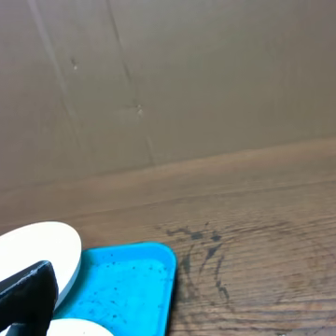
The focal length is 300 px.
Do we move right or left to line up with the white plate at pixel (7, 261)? Left.
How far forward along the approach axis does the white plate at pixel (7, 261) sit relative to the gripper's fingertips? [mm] Approx. 244 mm.
